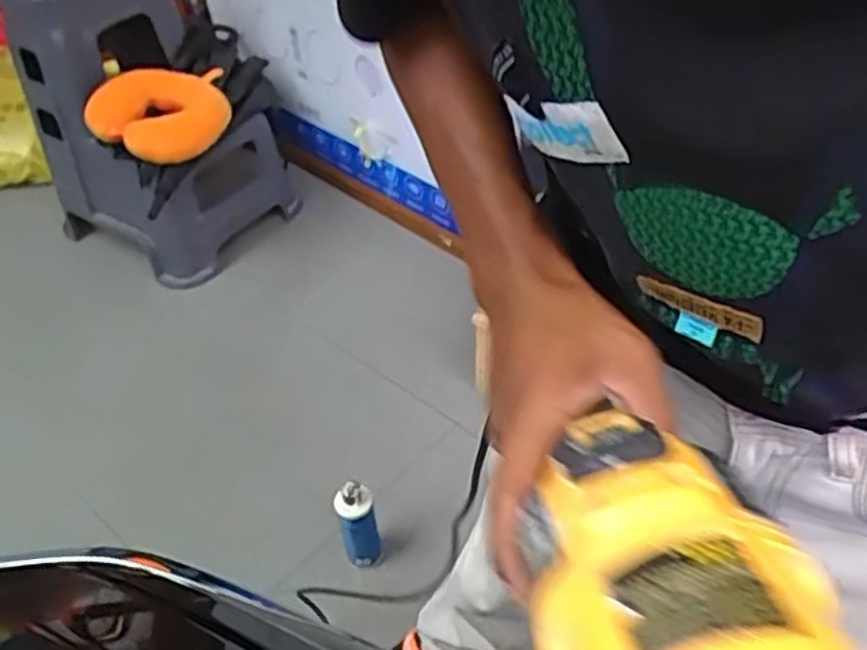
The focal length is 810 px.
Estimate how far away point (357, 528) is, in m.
1.317
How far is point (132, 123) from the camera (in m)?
1.752
